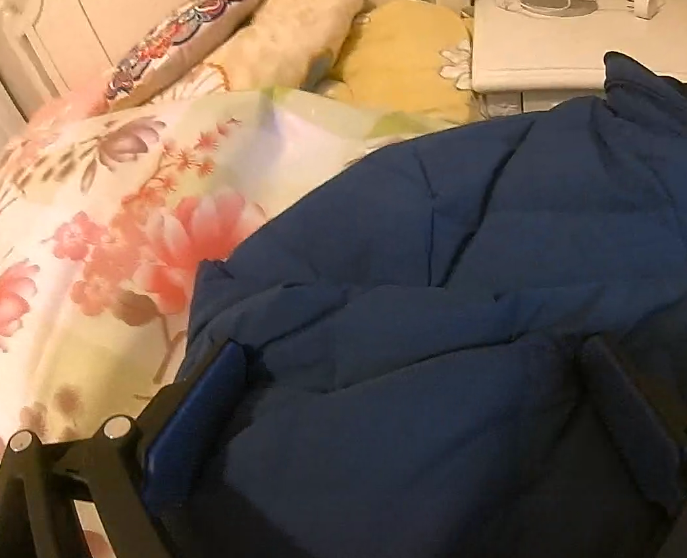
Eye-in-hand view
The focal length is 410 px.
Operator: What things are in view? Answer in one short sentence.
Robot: A padded garment lies on a bed with a floral cover, with pillows and a pale bedside table behind it and gripper fingers in front.
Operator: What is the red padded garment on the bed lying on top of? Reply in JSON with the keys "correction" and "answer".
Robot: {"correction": "The padded garment is dark blue, not red.", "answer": "a floral bed cover"}
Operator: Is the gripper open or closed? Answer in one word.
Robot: Open
Operator: Camera distance of the dark blue quilted jacket at (x=545, y=256)?
Robot: approximately 13.4 cm
